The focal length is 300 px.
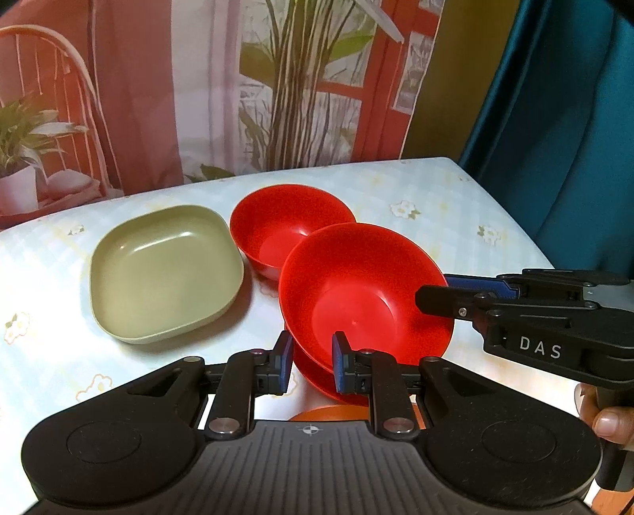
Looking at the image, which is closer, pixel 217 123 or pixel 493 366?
pixel 493 366

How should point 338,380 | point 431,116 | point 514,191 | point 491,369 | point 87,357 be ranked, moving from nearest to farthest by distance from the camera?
point 338,380 < point 87,357 < point 491,369 < point 514,191 < point 431,116

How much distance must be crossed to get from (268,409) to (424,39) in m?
0.534

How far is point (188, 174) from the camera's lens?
0.441 meters

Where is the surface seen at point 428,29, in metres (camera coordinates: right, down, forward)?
(0.186, -0.375, 0.327)

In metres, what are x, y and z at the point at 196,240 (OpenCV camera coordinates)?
(-0.120, -0.028, 0.295)

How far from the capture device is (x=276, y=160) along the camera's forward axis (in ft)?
1.547

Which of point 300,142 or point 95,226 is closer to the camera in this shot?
point 95,226

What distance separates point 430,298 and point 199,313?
0.191 m

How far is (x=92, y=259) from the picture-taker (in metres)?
0.231

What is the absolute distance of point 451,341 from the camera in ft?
0.867

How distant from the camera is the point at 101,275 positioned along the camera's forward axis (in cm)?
23.6

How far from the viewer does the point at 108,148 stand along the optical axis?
13.85 inches

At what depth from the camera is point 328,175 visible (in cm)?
42.3

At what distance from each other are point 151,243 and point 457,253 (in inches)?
14.21

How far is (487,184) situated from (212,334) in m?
0.588

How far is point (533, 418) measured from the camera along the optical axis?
5.0 centimetres

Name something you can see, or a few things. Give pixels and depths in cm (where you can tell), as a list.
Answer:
- table (456, 206): 41.4 cm
- orange plate (329, 414)
- green square plate (163, 269): 27.1 cm
- held red bowl (365, 293): 22.0 cm
